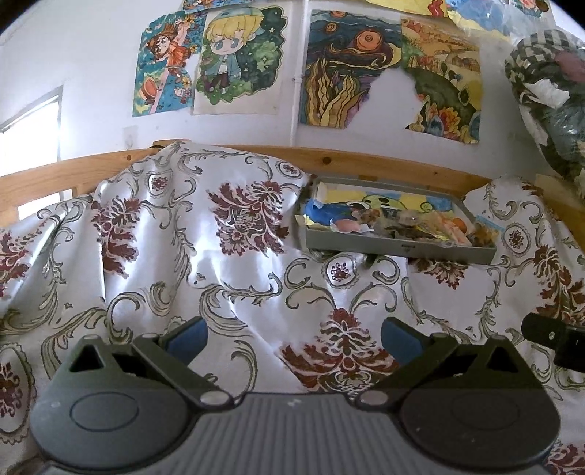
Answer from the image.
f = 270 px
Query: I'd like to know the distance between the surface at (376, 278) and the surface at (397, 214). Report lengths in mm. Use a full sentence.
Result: A straight line from the surface at (376, 278) to the surface at (397, 214) would be 161 millimeters long.
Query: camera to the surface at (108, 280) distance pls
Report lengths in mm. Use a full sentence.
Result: The surface at (108, 280) has a depth from the camera of 249 millimeters.
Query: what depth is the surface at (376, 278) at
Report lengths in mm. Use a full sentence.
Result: Relative to the camera, the surface at (376, 278) sits at a depth of 387 millimeters.
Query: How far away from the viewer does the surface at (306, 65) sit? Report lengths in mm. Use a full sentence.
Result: From where the picture was taken, the surface at (306, 65) is about 605 millimeters away.
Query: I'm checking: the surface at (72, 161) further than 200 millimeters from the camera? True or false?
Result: True.
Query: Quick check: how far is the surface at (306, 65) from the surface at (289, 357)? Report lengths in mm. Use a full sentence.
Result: A string stretched from the surface at (306, 65) to the surface at (289, 357) would measure 705 millimeters.
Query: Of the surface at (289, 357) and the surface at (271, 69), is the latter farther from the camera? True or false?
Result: True.
